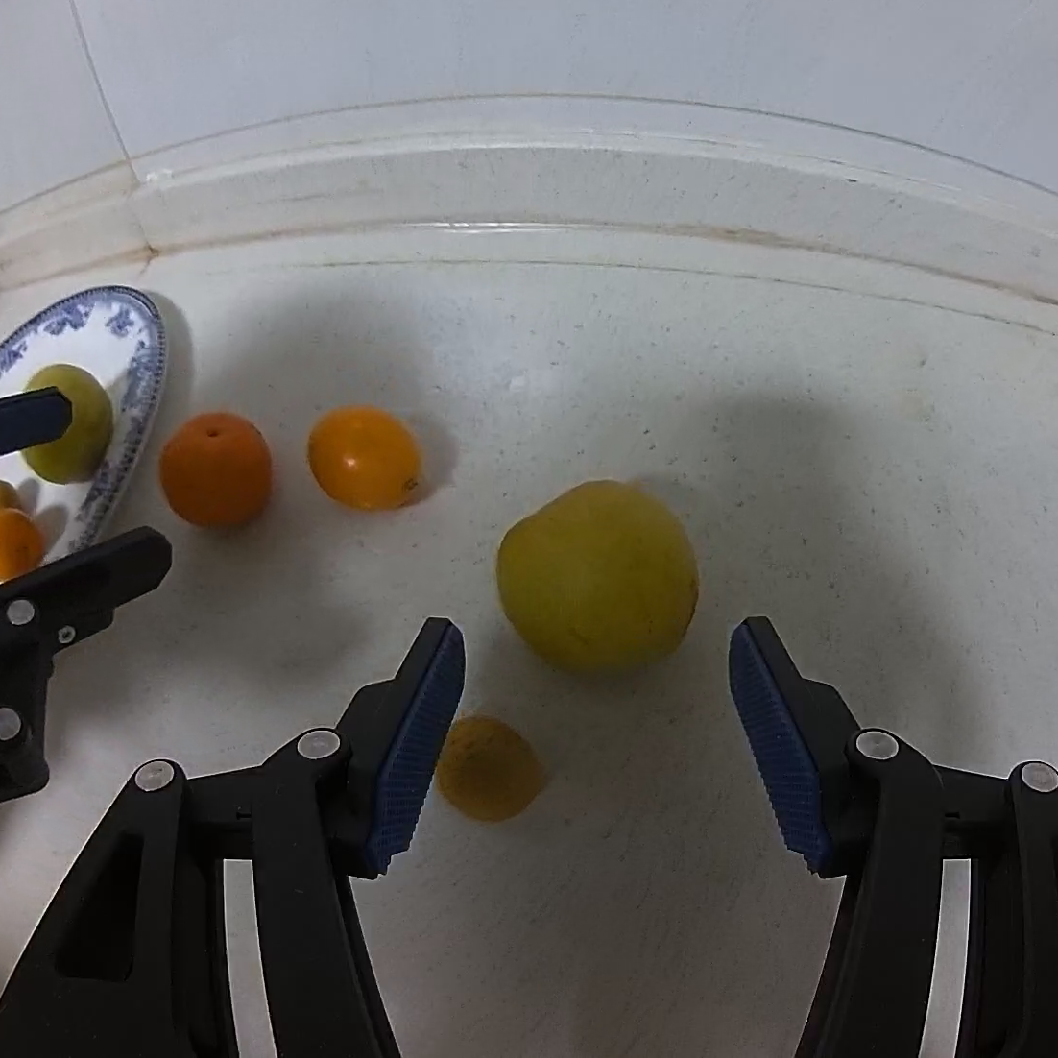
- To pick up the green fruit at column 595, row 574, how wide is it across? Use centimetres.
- about 4.4 cm
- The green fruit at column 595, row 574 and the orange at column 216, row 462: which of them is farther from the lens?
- the orange
